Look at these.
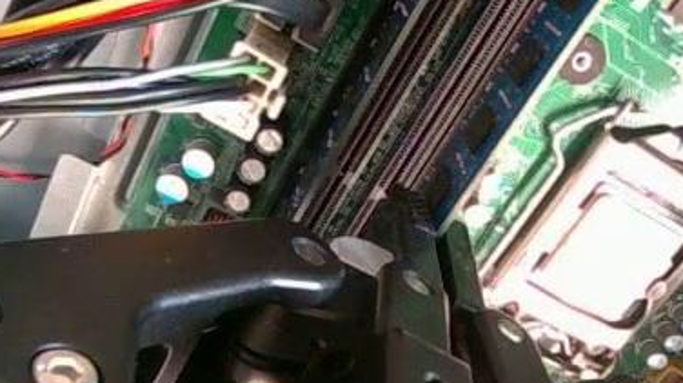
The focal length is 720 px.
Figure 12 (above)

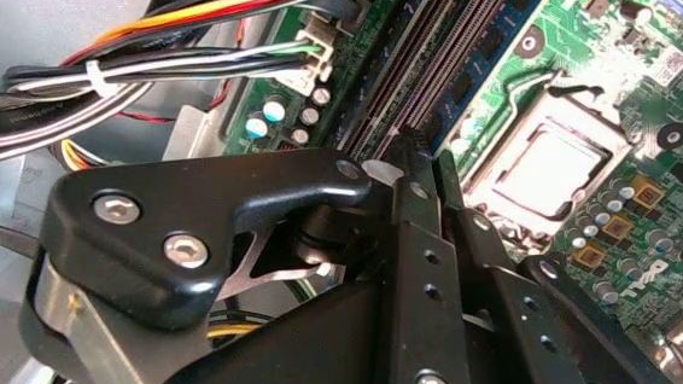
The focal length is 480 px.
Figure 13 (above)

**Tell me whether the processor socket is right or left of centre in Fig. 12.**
right

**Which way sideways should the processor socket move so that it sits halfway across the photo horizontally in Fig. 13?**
left

